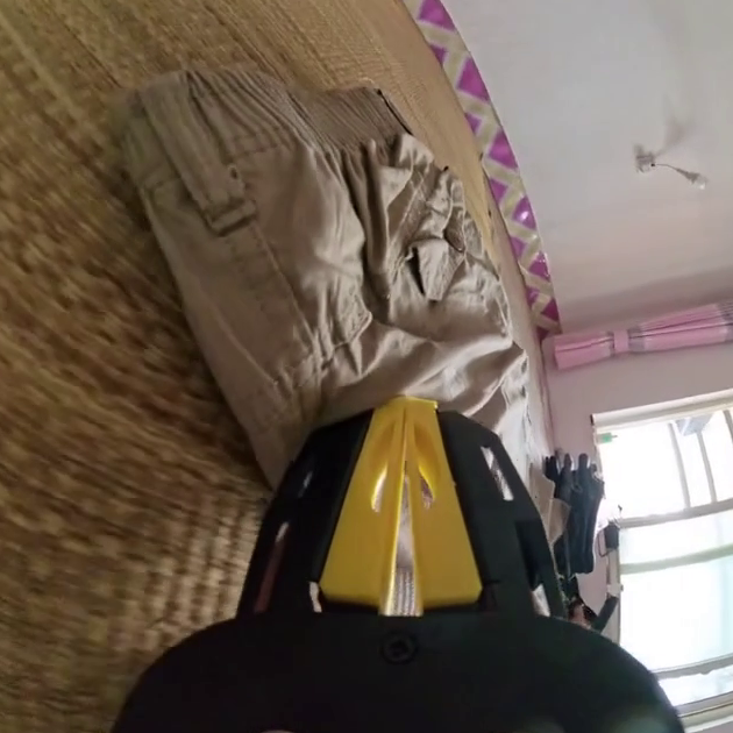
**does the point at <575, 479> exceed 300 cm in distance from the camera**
No.

